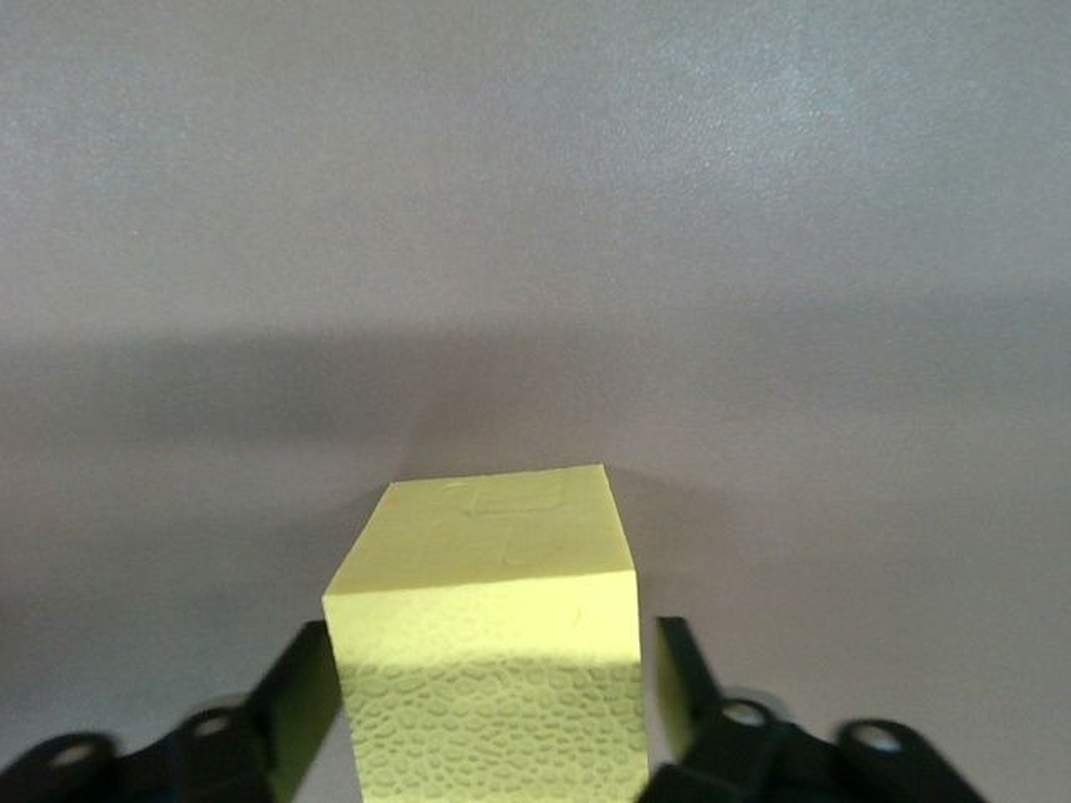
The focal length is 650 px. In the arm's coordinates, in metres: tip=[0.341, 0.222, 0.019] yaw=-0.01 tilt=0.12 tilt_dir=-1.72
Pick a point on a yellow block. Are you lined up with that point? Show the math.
Yellow block: at (481, 598)
Where the gripper would land: (496, 639)
Gap right in the picture ≈ 0.001 m
Gap up in the picture ≈ 0.032 m
Picture right, in the arm's axes = (cos(yaw), sin(yaw)) = (cos(-0.01), sin(-0.01)) = (1.000, -0.010)
Picture up, in the arm's axes = (-sin(yaw), cos(yaw)) = (0.010, 1.000)
Move = gap right · picture right + gap up · picture up = 0.001 · (1.000, -0.010) + 0.032 · (0.010, 1.000) = (0.001, 0.032) m
New position = tip + move = (0.341, 0.222) + (0.001, 0.032) = (0.342, 0.254) m
Length of the move = √(0.001² + 0.032²) = 0.032 m
Lined up (within 0.02 m)? 0.032 ≥ 0.02, so no
